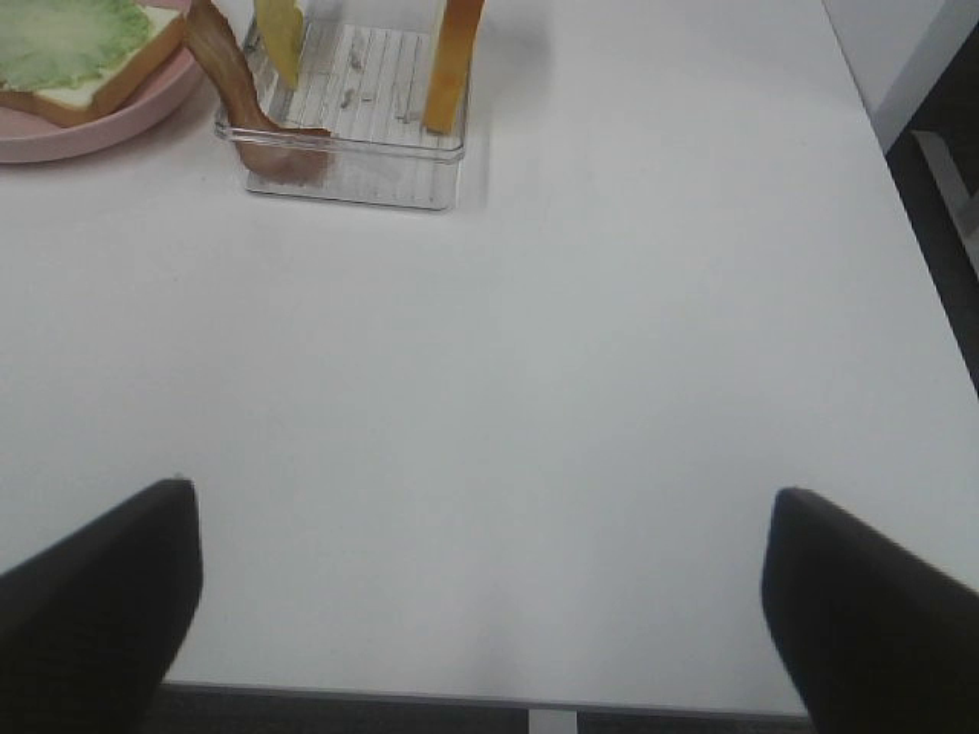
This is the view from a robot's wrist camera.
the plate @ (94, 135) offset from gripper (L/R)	8.3 inches left.
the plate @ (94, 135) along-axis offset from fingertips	13.4 inches.
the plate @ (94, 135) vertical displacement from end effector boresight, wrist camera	1.0 inches up.
